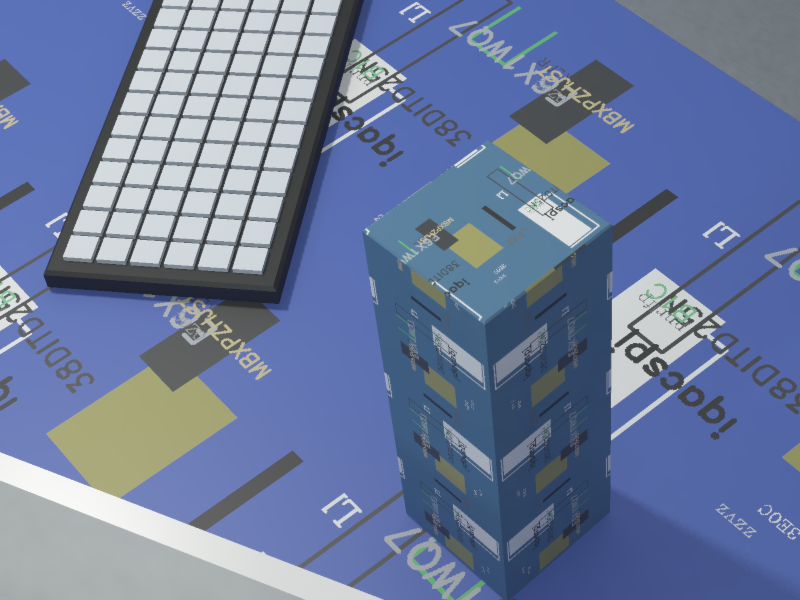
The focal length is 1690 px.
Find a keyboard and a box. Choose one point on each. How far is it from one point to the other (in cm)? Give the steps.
Keyboard: at (208, 151), depth ≈ 95.5 cm
Box: at (497, 362), depth ≈ 64.0 cm
Difference across the image ≈ 18.1 cm
Depth difference = 95.5 - 64.0 = 31.5 cm
Total distance = √(difference across the image² + depth difference²) = √(18.1² + 31.5²) = 36.3 cm
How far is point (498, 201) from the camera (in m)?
0.66
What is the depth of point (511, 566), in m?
0.75
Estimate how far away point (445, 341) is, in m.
0.65
